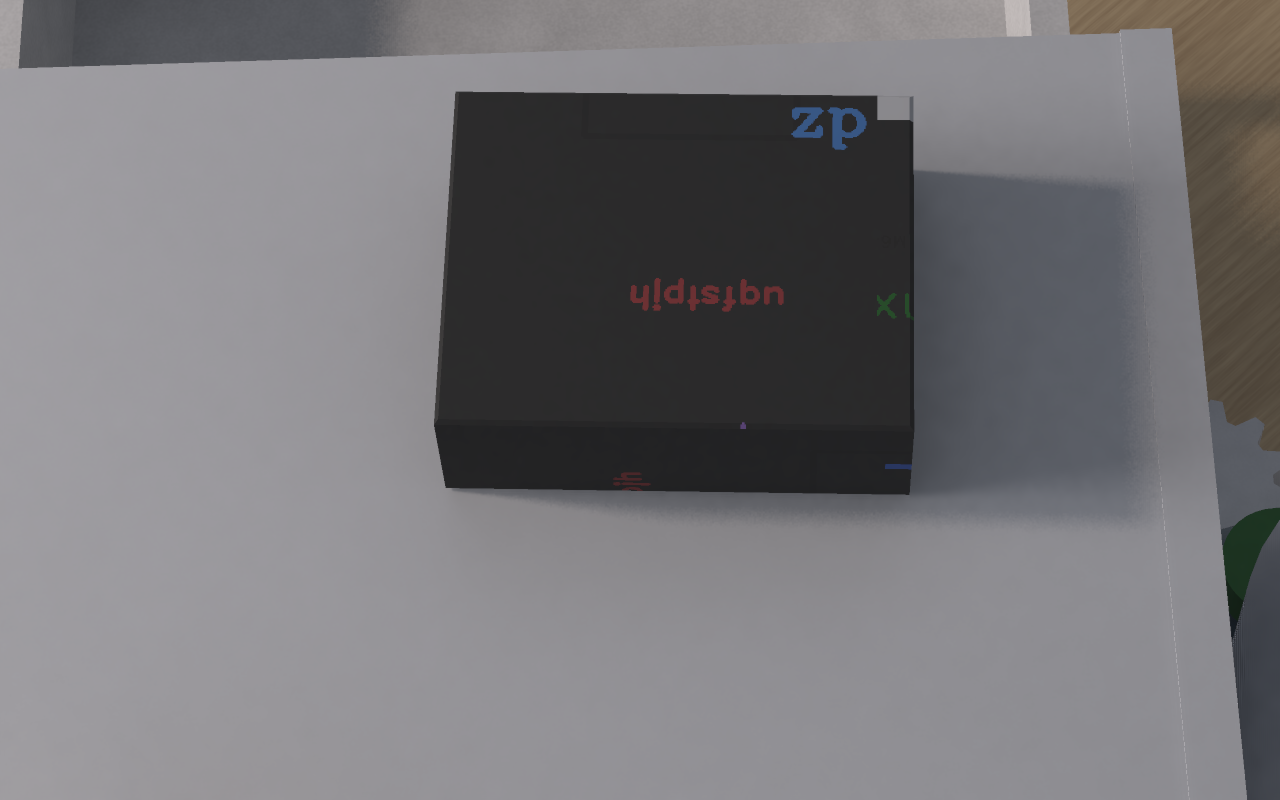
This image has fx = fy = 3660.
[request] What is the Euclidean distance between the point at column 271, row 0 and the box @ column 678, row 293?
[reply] I'd say 19.9 cm.
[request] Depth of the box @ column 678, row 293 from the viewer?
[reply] The depth is 68.0 cm.
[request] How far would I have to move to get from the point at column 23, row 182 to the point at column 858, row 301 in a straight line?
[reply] My estimate is 17.3 cm.
